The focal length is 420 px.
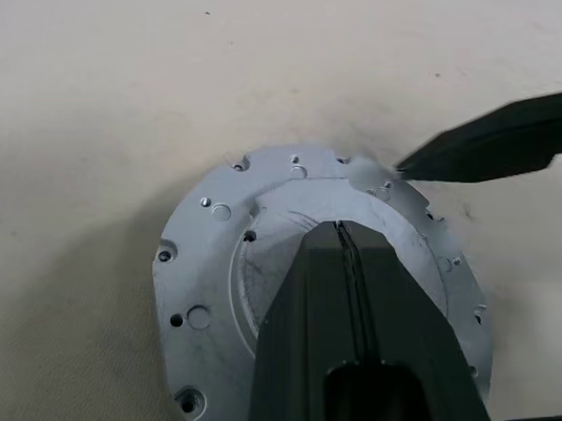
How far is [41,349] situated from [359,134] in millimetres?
140

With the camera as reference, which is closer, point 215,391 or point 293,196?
point 215,391

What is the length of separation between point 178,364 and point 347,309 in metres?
0.046

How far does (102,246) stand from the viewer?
0.417 feet

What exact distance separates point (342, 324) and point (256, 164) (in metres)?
0.076

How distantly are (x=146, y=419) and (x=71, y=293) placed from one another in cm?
4.0

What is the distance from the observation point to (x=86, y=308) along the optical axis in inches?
4.61

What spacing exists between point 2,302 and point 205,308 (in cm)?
5.8

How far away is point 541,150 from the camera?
12.4cm

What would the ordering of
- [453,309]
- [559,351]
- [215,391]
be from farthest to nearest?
[559,351] → [453,309] → [215,391]

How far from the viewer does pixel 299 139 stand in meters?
0.172

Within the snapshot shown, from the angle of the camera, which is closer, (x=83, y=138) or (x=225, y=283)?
(x=225, y=283)

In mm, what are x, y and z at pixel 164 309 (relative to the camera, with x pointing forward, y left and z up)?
(97, 27, -23)

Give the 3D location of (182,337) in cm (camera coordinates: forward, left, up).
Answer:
(9.3, 2.2, -2.8)

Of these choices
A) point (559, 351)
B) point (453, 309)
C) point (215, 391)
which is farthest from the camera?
point (559, 351)

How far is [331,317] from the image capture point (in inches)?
2.41

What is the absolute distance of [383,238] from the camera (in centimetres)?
8.4

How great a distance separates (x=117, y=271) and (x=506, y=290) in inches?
5.60

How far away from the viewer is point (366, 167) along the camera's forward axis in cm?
13.9

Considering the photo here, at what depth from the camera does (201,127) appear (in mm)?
160

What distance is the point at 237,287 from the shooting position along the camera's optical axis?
10.1cm

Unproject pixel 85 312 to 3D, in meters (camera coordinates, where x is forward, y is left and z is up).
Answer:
(0.117, 0.054, -0.028)

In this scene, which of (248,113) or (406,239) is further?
(248,113)
